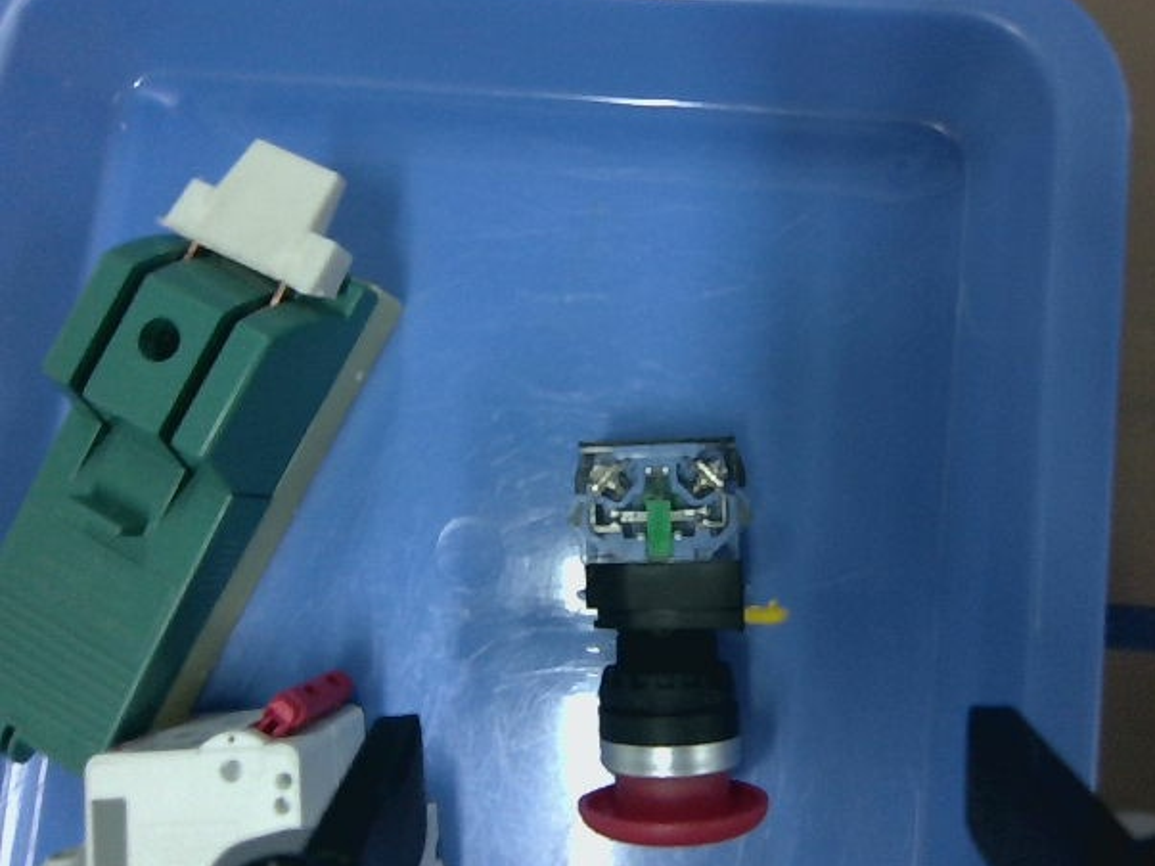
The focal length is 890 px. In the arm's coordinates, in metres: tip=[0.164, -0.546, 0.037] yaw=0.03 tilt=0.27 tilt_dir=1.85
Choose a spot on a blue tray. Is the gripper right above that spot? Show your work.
Blue tray: pixel (790, 204)
Going straight down, the gripper lands at: (687, 713)
Gap right in the picture ≈ 0.027 m
Gap up in the picture ≈ 0.113 m
Picture right, in the arm's axes = (cos(yaw), sin(yaw)) = (cos(0.03), sin(0.03)) = (1.000, 0.030)
Picture up, in the arm's axes = (-sin(yaw), cos(yaw)) = (-0.030, 1.000)
Move = gap right × picture right + gap up × picture up = 0.027 × (1.000, 0.030) + 0.113 × (-0.030, 1.000) = (0.024, 0.114) m
Target = tip + move = (0.164, -0.546) + (0.024, 0.114) = (0.188, -0.432) m
Distance to move = √(0.024² + 0.114²) = 0.116 m
Lined up (within 0.02 m)? 0.116 ≥ 0.02, so no
